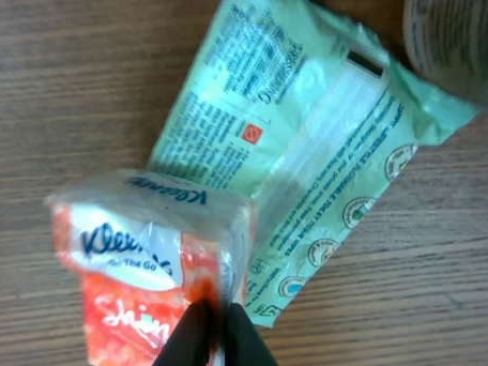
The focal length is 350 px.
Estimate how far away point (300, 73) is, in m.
0.094
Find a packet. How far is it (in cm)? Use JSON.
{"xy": [303, 119], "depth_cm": 9.9}
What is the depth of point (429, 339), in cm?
19.0
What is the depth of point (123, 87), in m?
0.125
